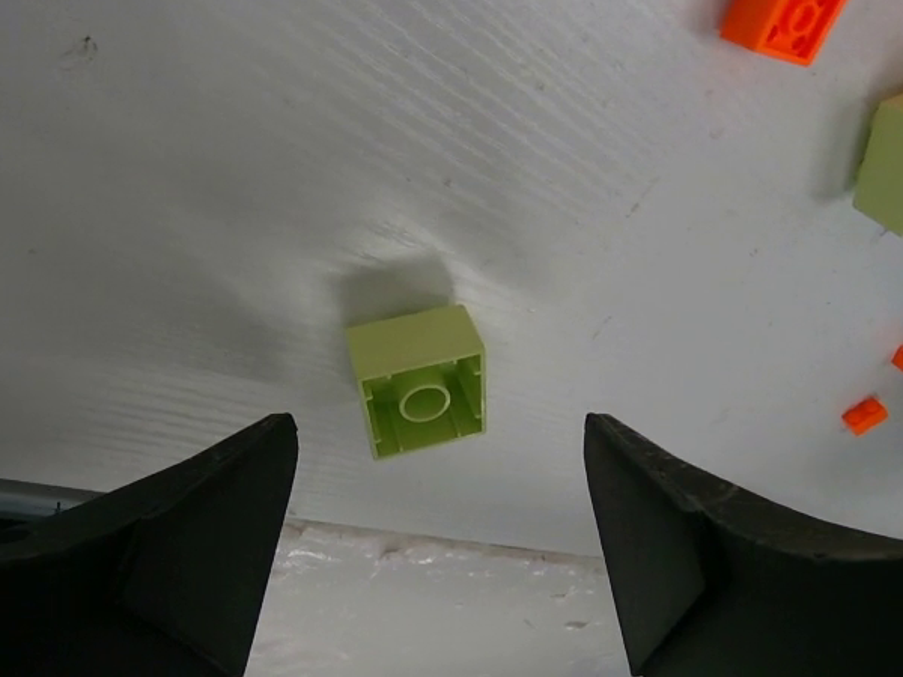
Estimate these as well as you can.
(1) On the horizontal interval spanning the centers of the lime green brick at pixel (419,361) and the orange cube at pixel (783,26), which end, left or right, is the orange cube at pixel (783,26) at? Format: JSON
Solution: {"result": "right"}
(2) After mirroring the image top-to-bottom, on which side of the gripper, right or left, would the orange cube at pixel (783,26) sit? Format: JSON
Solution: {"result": "right"}
